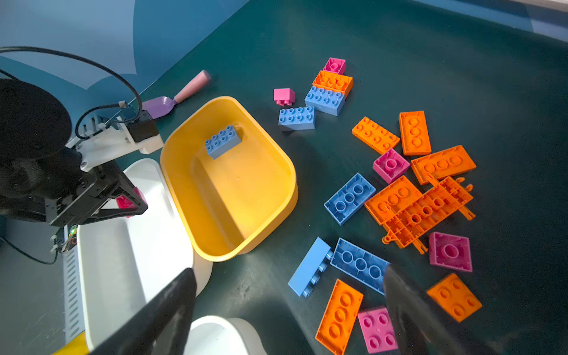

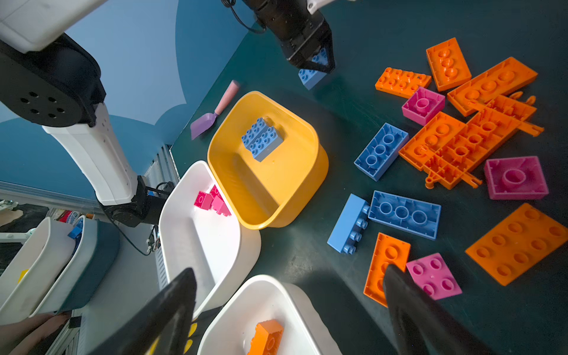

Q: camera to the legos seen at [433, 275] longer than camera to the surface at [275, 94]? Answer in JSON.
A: {"value": false}
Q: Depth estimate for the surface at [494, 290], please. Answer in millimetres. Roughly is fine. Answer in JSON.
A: {"value_mm": 172}
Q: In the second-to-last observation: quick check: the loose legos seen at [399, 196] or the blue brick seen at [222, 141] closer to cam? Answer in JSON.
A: {"value": "loose legos"}
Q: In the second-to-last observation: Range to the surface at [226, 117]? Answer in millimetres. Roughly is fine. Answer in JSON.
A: {"value_mm": 389}
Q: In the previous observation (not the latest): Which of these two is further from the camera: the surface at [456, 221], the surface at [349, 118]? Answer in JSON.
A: {"value": "surface at [349, 118]"}
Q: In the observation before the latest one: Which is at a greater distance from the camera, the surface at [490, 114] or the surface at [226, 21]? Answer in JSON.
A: {"value": "surface at [226, 21]"}
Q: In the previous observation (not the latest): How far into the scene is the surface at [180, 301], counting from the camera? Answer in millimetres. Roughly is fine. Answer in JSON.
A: {"value_mm": 82}
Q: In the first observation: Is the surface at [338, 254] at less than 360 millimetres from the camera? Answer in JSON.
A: {"value": true}
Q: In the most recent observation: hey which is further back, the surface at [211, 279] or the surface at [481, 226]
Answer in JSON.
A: {"value": "surface at [211, 279]"}
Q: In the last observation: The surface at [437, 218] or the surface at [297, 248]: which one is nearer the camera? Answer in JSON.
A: {"value": "surface at [437, 218]"}
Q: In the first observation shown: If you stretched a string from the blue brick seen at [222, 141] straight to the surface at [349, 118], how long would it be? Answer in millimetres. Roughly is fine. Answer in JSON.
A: {"value_mm": 230}
